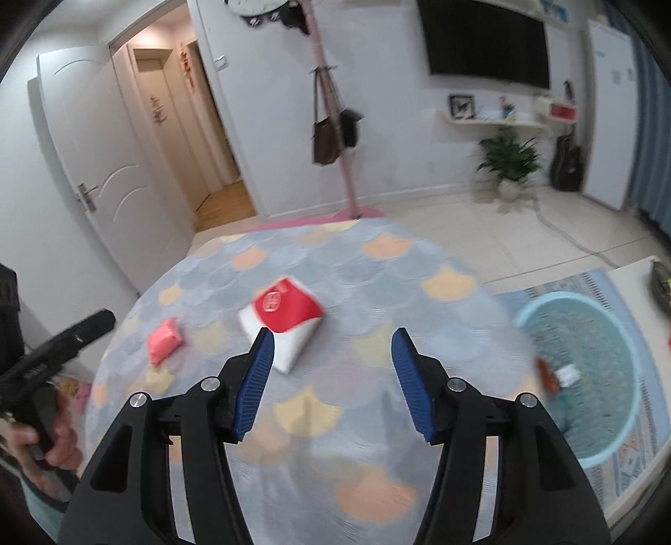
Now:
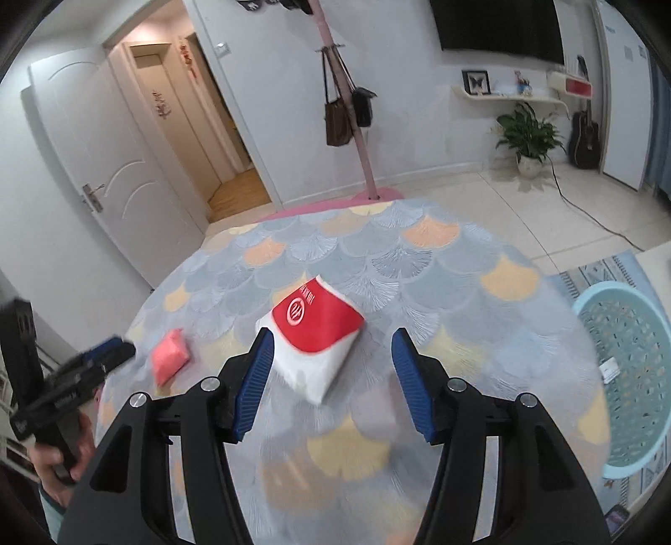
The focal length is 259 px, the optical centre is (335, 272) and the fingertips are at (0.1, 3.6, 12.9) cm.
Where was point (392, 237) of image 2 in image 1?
[354, 249]
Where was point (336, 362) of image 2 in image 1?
[300, 340]
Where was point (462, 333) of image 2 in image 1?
[404, 324]
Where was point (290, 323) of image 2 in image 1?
[266, 310]
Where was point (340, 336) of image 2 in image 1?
[304, 319]
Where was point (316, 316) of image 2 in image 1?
[286, 305]
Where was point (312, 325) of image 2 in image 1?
[283, 312]
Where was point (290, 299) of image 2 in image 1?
[267, 292]
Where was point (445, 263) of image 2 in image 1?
[395, 270]
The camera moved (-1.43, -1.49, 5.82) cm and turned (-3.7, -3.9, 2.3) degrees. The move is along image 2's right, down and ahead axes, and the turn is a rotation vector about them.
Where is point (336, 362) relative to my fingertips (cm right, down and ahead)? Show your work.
Same point in image 1: (300, 340)
Lens distortion: small
With the camera's turn undone = (300, 340) rotated by (3.7, 3.9, -2.3) degrees = (321, 323)
Parallax in y = 323 - 362 = -39 px
Pixels from centre = 323 - 272 = 51 px
Depth = (focal length * move down - pixels from centre * move ahead) / parallax = (259 * (-1.49) - 51 * 5.82) / (-39) = (-385.91 - 296.82) / (-39) = -682.73 / (-39) = 17.5 cm
Right of the camera ~ 0.1 cm
Down from the camera ~ 6.3 cm
Offset = (right, down, depth) - fingertips = (0.1, 6.3, 17.5) - (0.1, 3.6, 12.9) = (0.0, 2.7, 4.6) cm
Between the fingers? no
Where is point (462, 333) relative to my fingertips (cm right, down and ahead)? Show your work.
Same point in image 1: (404, 324)
Lens distortion: too large to triangulate
Depth ~ 17.5 cm
Right of the camera ~ 9.6 cm
Down from the camera ~ 4.6 cm
Offset = (right, down, depth) - fingertips = (9.6, 4.6, 17.5) - (0.1, 3.6, 12.9) = (9.5, 1.0, 4.6) cm
Between the fingers? no
